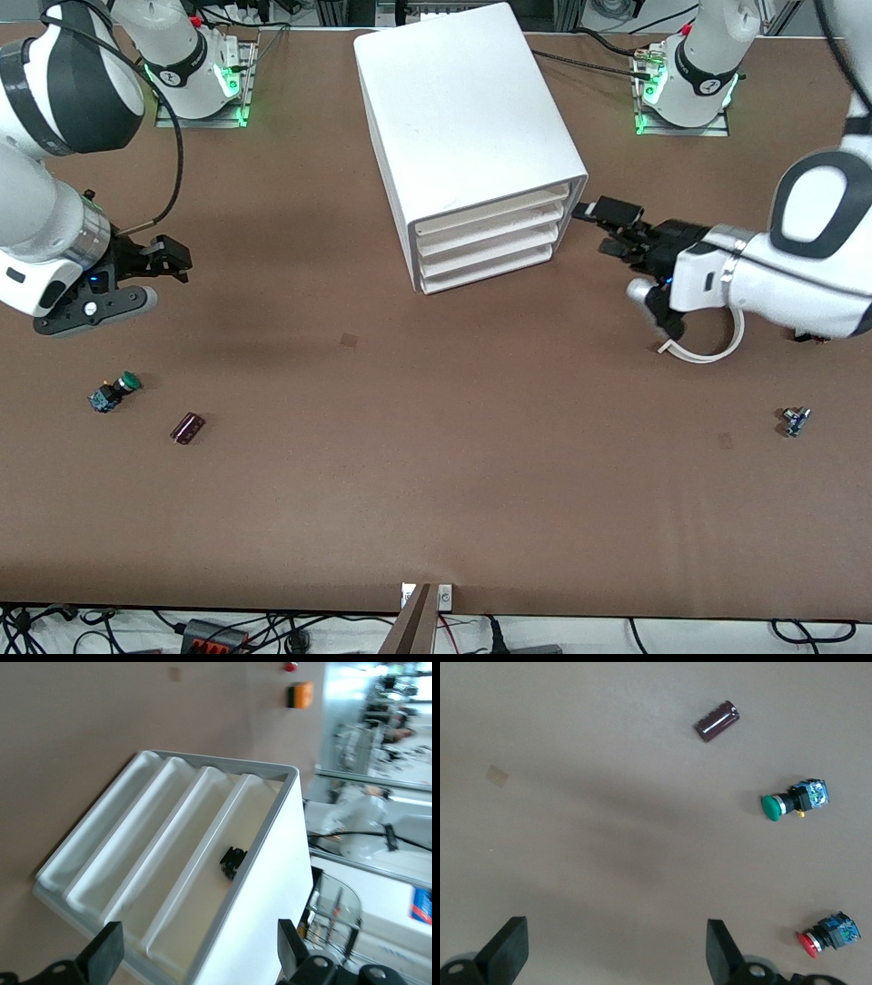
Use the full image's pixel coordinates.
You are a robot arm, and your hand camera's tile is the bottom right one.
Lengthwise, the red-capped switch seen at [828, 933] comes in at around 80 mm.
From the lens, the red-capped switch seen at [828, 933] is about 453 mm away.
